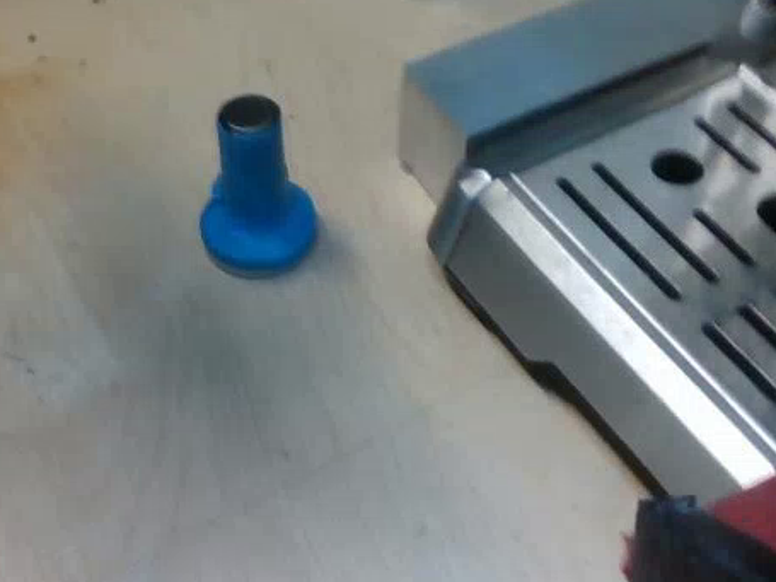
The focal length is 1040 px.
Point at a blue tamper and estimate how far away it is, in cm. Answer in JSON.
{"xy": [256, 217], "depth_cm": 43.2}
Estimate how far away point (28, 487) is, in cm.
39.3
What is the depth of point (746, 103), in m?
0.41
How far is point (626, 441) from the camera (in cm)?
36.0
